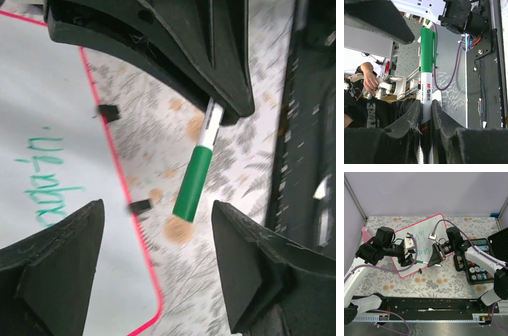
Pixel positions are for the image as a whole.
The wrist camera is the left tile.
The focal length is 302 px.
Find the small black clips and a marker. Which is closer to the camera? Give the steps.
Small black clips: at (140, 206), depth: about 39.5 cm
Marker: at (197, 175), depth: about 16.3 cm
Compare the depths: 16.3 < 39.5
Answer: marker
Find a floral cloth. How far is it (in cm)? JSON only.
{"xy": [170, 147], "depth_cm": 44.2}
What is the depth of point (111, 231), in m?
0.368
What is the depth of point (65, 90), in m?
0.398
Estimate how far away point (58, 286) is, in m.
0.088
